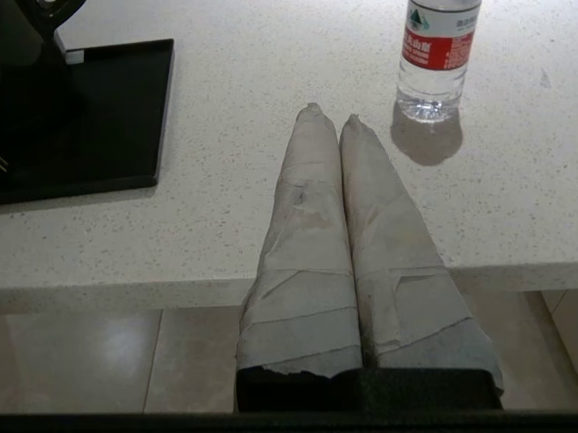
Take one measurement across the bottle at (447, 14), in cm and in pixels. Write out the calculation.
Physical size: about 5.9 cm
Edges: (406, 10), (477, 18)
Size in pixels = sqrt((477 - 406)^2 + (18 - 10)^2) = 71 px
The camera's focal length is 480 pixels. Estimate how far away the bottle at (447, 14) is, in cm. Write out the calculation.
Distance = focal length * physical size / size in pixels = 480 * 5.9 / 71 = 39.9 cm
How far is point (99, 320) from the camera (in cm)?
118.0
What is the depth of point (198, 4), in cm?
66.7
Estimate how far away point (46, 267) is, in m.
0.363
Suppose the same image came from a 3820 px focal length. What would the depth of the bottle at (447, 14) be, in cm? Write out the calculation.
Distance = focal length * physical size / size in pixels = 3820 * 5.9 / 71 = 317.4 cm
